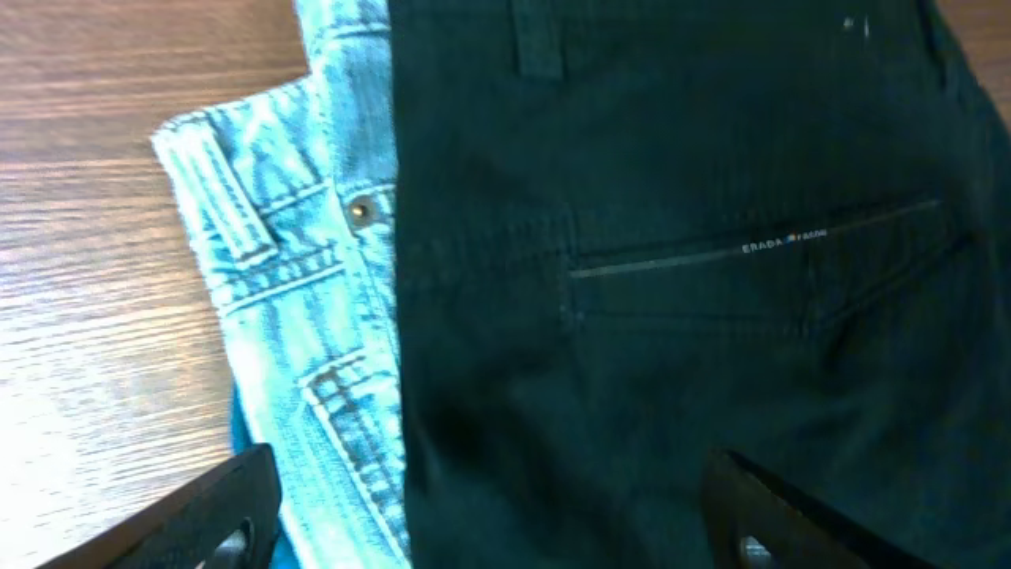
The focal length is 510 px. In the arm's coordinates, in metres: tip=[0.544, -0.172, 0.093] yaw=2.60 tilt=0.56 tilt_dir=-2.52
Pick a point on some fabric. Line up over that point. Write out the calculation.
Fabric: at (703, 180)
Where the gripper would land: (470, 438)
Error right in the picture ≈ 0.064 m
Error up in the picture ≈ 0.068 m
Picture right, in the arm's axes = (cos(yaw), sin(yaw)) = (cos(2.60), sin(2.60)) = (-0.857, 0.516)
Picture up, in the arm's axes = (-sin(yaw), cos(yaw)) = (-0.516, -0.857)
Move = error right · picture right + error up · picture up = 0.064 · (-0.857, 0.516) + 0.068 · (-0.516, -0.857) = (-0.090, -0.025) m
Target = tip + move = (0.544, -0.172) + (-0.090, -0.025) = (0.454, -0.197) m
Distance to move = √((-0.090)² + (-0.025)²) = 0.093 m
Lined up before the move (within 0.02 m)? 0.093 ≥ 0.02, so no
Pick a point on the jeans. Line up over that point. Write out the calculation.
Jeans: at (278, 158)
Where the gripper would land: (470, 438)
Error right in the picture ≈ -0.055 m
Error up in the picture ≈ 0.080 m
Picture right, in the arm's axes = (cos(yaw), sin(yaw)) = (cos(2.60), sin(2.60)) = (-0.857, 0.516)
Picture up, in the arm's axes = (-sin(yaw), cos(yaw)) = (-0.516, -0.857)
Move = error right · picture right + error up · picture up = -0.055 · (-0.857, 0.516) + 0.080 · (-0.516, -0.857) = (0.006, -0.097) m
Target = tip + move = (0.544, -0.172) + (0.006, -0.097) = (0.550, -0.269) m
Distance to move = √(0.006² + (-0.097)²) = 0.097 m
Lined up before the move (within 0.02 m)? 0.097 ≥ 0.02, so no
